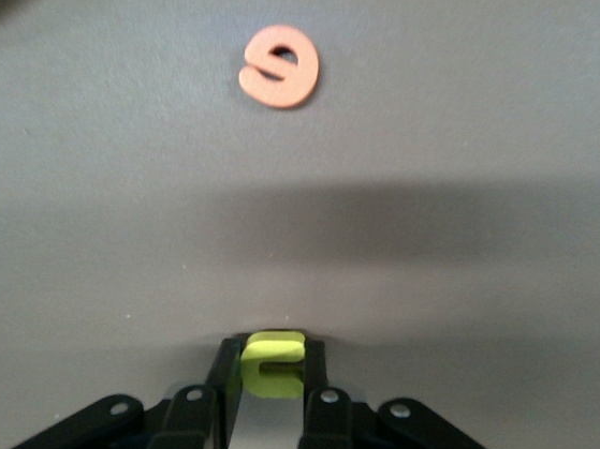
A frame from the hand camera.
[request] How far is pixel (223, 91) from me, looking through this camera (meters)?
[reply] 0.147
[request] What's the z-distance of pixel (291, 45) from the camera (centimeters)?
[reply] 13.5
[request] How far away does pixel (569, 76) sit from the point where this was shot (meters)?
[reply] 0.142
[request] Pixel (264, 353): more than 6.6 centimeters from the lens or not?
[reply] yes
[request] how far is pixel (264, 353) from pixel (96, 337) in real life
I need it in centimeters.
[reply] 7.0
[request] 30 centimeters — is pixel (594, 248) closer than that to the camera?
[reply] yes
